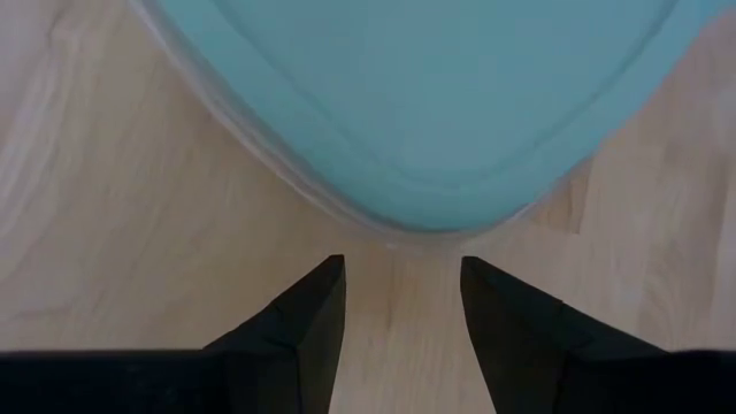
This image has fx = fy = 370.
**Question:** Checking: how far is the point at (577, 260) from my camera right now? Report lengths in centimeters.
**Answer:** Looks like 19 cm.

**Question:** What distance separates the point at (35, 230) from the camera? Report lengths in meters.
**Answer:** The point at (35, 230) sits about 0.14 m away.

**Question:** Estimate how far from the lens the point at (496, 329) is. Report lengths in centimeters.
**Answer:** 8 cm.

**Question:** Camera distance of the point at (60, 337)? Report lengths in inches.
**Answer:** About 6 in from the camera.

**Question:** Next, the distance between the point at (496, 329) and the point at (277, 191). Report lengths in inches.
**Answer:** About 4 in, straight-line.

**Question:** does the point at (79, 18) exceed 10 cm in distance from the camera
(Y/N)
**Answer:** Y.

